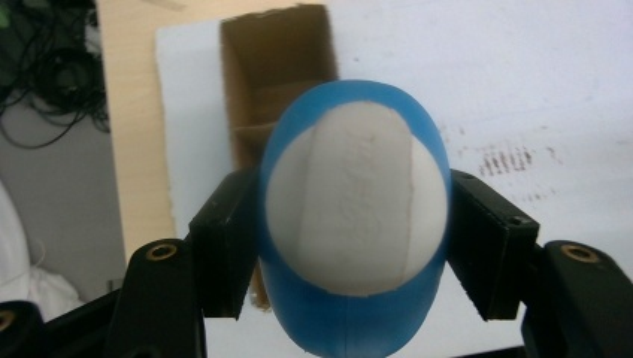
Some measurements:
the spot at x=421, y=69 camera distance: 44.7 cm
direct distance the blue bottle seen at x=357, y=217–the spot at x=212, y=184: 39.4 cm
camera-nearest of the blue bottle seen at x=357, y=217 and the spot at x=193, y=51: The blue bottle seen at x=357, y=217
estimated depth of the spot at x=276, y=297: 8.8 cm
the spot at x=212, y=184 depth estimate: 43.5 cm
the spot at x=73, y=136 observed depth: 107.4 cm
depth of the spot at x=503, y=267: 7.3 cm
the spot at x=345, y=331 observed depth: 8.4 cm
